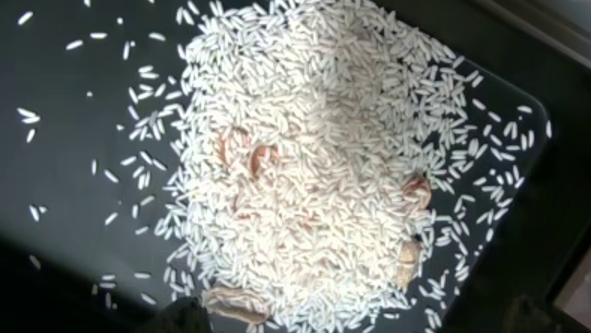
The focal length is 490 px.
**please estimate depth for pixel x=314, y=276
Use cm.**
about 20.7 centimetres

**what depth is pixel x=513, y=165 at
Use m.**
about 0.195 metres

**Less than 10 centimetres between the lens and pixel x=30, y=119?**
no

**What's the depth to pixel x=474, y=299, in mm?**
about 205 millimetres

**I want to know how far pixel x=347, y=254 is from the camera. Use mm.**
about 203 millimetres

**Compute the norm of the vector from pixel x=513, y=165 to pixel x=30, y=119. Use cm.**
about 19.9 centimetres

